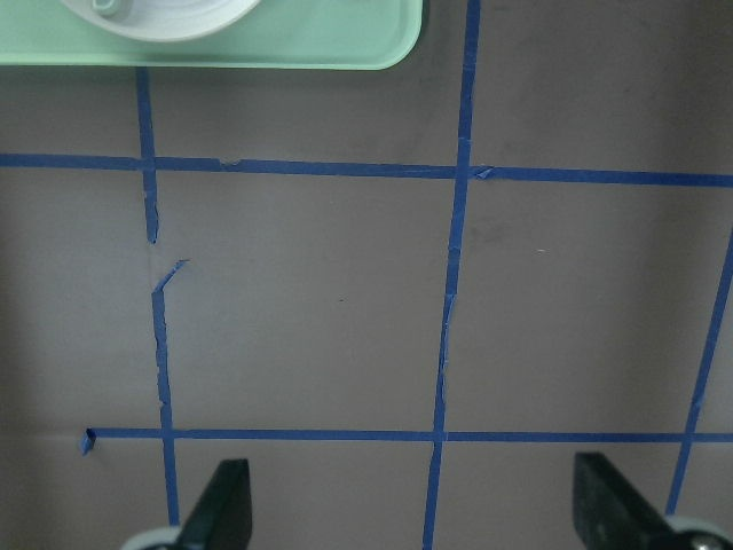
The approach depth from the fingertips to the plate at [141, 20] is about 23.7 cm.
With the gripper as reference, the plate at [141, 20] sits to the left.
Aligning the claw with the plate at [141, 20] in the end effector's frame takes 17.5 cm to the left and 21.6 cm up.
